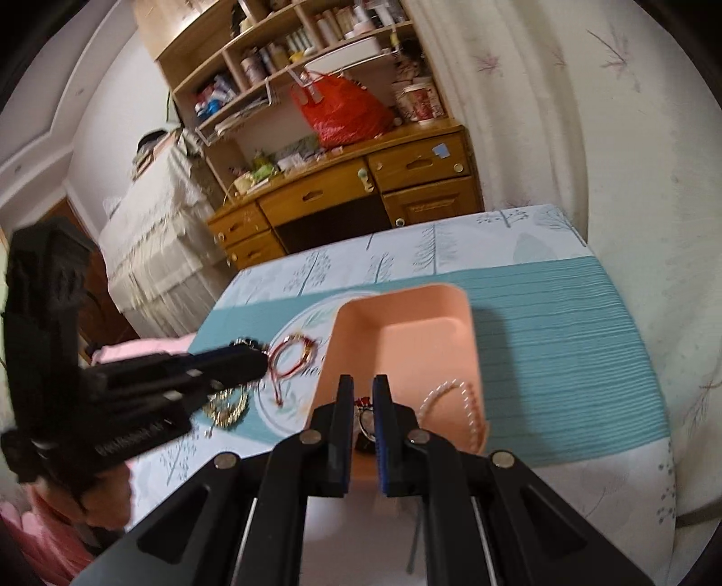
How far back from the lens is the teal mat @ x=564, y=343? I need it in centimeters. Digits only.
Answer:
19.9
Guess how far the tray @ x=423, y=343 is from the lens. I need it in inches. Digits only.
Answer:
10.4
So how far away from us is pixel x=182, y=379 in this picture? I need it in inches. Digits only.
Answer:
4.3
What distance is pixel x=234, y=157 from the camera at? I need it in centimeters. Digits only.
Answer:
129.4
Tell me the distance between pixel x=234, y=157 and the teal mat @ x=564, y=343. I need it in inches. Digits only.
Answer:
66.6
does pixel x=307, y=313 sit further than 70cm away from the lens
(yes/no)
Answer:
No.
